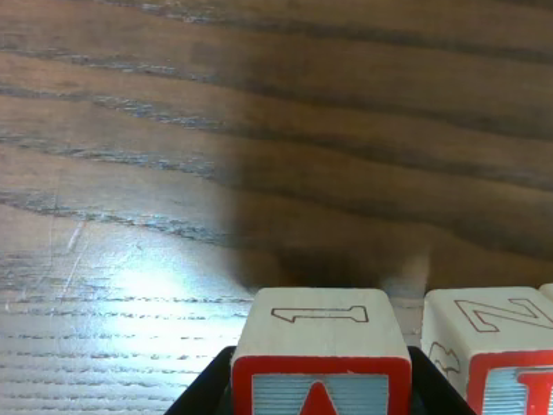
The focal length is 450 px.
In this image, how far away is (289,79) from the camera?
0.334 feet

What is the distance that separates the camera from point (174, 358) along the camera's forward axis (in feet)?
0.390

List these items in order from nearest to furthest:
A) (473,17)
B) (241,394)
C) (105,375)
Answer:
(241,394) → (473,17) → (105,375)

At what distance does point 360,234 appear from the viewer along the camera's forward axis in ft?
0.360

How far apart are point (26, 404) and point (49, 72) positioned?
3.37 inches

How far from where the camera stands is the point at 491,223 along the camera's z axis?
0.108 meters

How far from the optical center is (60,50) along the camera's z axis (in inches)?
4.01

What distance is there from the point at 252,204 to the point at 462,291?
57 mm

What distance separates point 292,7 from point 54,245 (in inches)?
3.10

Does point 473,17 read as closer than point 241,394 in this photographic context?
No

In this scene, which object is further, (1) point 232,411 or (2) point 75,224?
(2) point 75,224

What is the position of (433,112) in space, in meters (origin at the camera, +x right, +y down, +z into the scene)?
(0.037, -0.022, 0.102)

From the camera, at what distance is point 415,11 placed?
97 mm

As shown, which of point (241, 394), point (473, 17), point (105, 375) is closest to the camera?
point (241, 394)

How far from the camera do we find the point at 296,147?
0.105m

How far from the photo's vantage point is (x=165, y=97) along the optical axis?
0.104 metres

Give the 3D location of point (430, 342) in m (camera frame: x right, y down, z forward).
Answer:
(0.038, 0.033, 0.107)

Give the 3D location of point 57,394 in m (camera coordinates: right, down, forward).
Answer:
(-0.057, 0.049, 0.122)

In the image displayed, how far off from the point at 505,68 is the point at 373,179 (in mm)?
39

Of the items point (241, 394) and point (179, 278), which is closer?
point (241, 394)

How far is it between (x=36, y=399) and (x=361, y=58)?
119mm

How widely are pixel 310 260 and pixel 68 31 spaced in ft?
0.245

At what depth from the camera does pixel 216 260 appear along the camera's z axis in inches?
4.42
